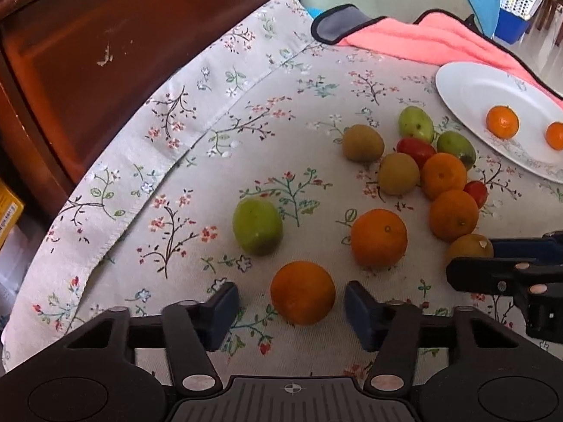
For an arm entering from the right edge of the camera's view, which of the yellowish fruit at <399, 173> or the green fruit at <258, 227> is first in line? The yellowish fruit
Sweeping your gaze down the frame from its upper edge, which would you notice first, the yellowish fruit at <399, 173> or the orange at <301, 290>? The yellowish fruit
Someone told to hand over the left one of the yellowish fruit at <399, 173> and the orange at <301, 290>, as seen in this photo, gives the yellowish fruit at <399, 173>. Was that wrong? Yes
